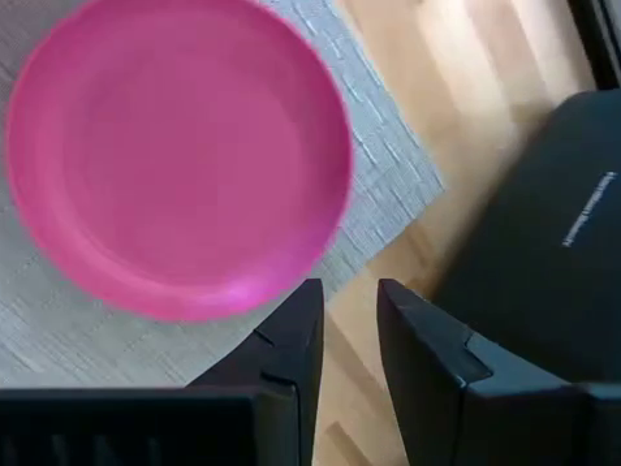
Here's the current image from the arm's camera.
Operator: If the plate at <181, 149> were nudged toward the picture's centre line, which way would it travel, right or left?
Robot: right
Operator: Suppose you stand behind the camera facing the same way. Which shoulder, left or right, is the grey placemat at <7, 329> farther from?
Robot: right
Operator: Rotating the image by a full turn, which half holds the plate at <181, 149>, right or left?
Robot: left
